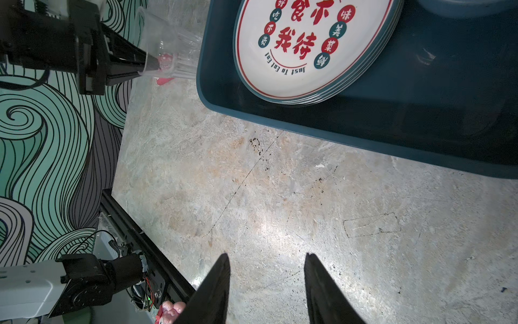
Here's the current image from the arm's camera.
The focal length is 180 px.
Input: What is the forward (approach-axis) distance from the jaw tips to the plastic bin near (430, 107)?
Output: 4.6 inches.
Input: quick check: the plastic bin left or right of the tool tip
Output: Right.
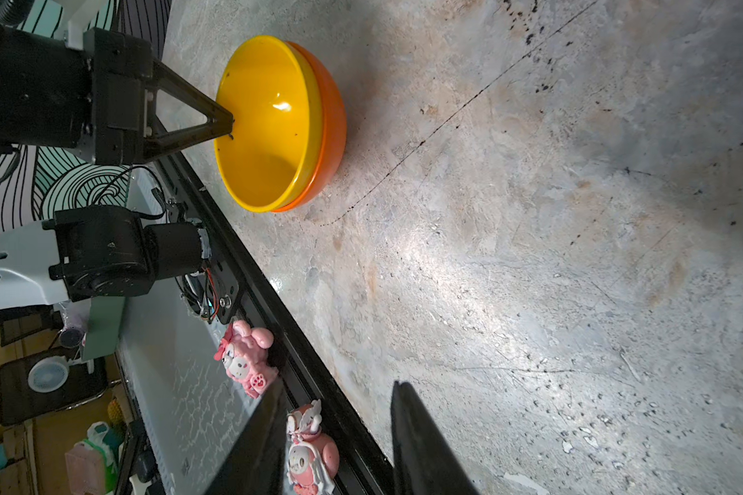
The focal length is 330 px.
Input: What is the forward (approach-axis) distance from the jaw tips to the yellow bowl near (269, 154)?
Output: 8.3 inches.
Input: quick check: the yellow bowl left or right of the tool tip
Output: Left.
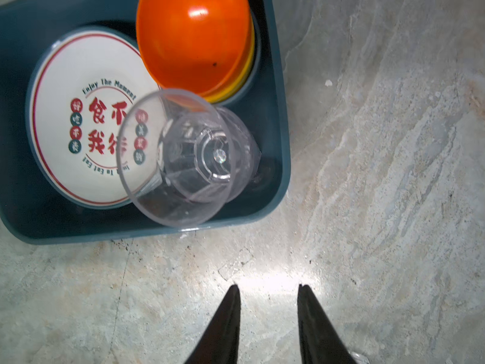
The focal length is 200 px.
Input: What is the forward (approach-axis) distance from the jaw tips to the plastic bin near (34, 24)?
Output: 8.9 inches.
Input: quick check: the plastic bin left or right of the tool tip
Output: Left.
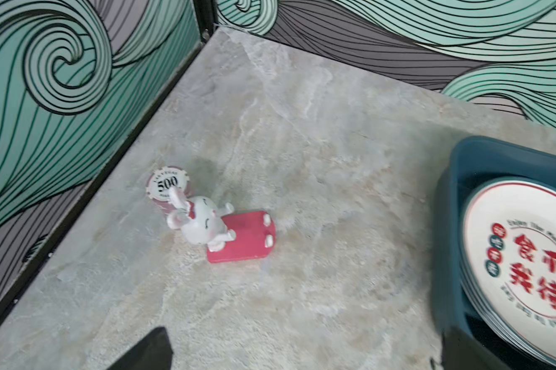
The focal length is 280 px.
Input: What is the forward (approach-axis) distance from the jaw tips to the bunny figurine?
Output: 5.7 inches.
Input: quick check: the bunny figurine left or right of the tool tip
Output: Left.
